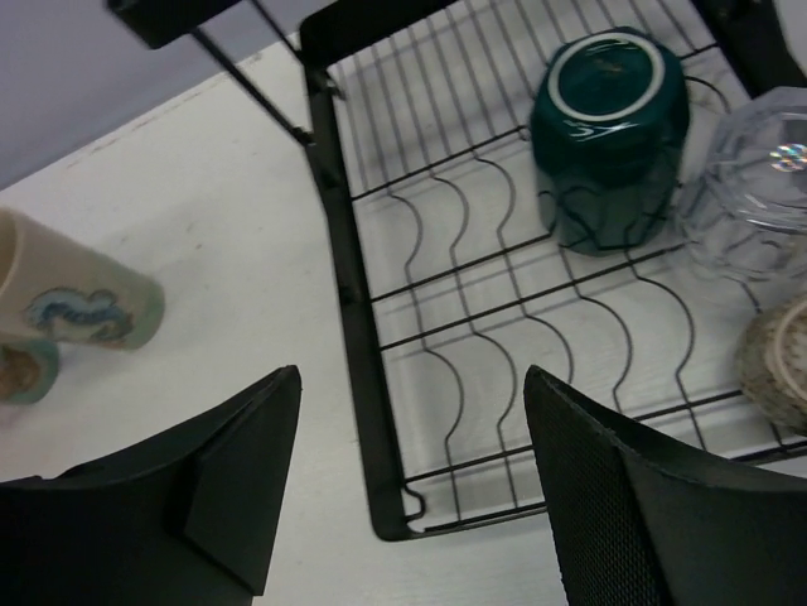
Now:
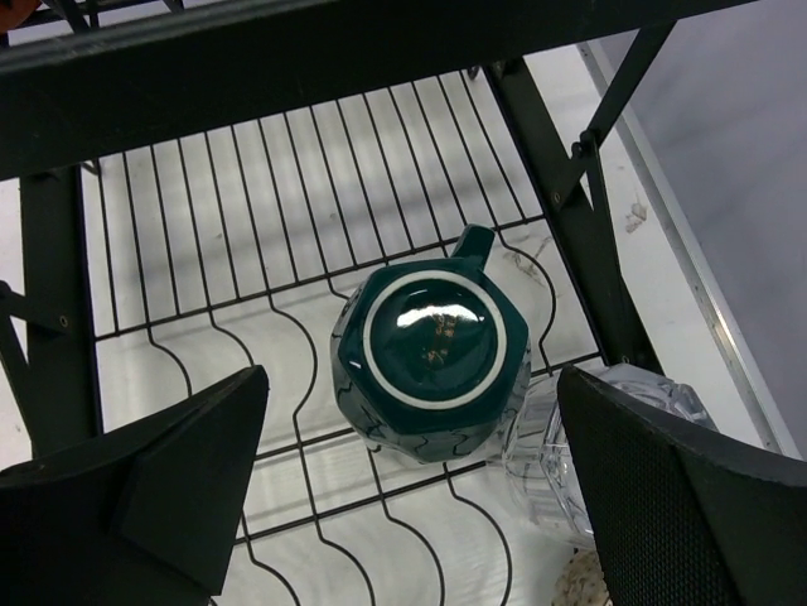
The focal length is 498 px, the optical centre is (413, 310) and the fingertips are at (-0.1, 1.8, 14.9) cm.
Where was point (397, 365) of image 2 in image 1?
[582, 99]
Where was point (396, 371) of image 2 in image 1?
[582, 103]
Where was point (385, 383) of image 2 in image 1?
[575, 114]
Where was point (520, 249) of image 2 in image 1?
[692, 80]
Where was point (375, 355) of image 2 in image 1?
[564, 99]
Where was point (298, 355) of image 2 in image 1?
[497, 188]
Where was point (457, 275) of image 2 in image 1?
[618, 34]
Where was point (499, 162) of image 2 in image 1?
[672, 16]
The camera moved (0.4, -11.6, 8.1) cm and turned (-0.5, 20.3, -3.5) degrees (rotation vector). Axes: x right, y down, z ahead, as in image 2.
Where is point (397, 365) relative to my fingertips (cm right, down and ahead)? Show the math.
Match in image 1: (582, 99)
Lens distortion: small
Without the rotation = (582, 99) rotated by (0.5, -20.3, 3.5) degrees = (412, 111)
Shift in y = 111 − 365 = -254 px
Pixels from centre = 111 − 310 = -199 px
Depth = (focal length × move down − pixels from centre × move ahead) / shift = (498 × (-11.6) − (-199) × 8.1) / (-254) = (-5776.8 − (-1611.9)) / (-254) = -4164.9 / (-254) = 16.4 cm
Right of the camera = (x − centre x) × depth / focal length = (397 − 413) × 16.4 / 498 = -0.5 cm
Down from the camera = (y − centre y) × depth / focal length = (365 − 310) × 16.4 / 498 = 1.8 cm
From the fingertips = (right, down, depth) − fingertips = (-0.5, 1.8, 16.4) − (-0.1, 1.8, 14.9) = (-0.4, 0.0, 1.5) cm
If I closed now, would that point be between the fingertips? maybe
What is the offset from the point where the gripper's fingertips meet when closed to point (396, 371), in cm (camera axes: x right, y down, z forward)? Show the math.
Match in image 1: (582, 103)
Lens distortion: small
Without the rotation = (582, 103) rotated by (0.5, -20.3, 3.5) degrees = (411, 115)
Shift in y = 115 − 371 = -256 px
Pixels from centre = 115 − 310 = -195 px
Depth = (focal length × move down − pixels from centre × move ahead) / shift = (498 × (-11.6) − (-195) × 8.1) / (-256) = (-5776.8 − (-1579.5)) / (-256) = -4197.3 / (-256) = 16.4 cm
Right of the camera = (x − centre x) × depth / focal length = (396 − 413) × 16.4 / 498 = -0.6 cm
Down from the camera = (y − centre y) × depth / focal length = (371 − 310) × 16.4 / 498 = 2.0 cm
From the fingertips = (right, down, depth) − fingertips = (-0.6, 2.0, 16.4) − (-0.1, 1.8, 14.9) = (-0.5, 0.2, 1.5) cm
If I closed now, would that point be between the fingertips? maybe
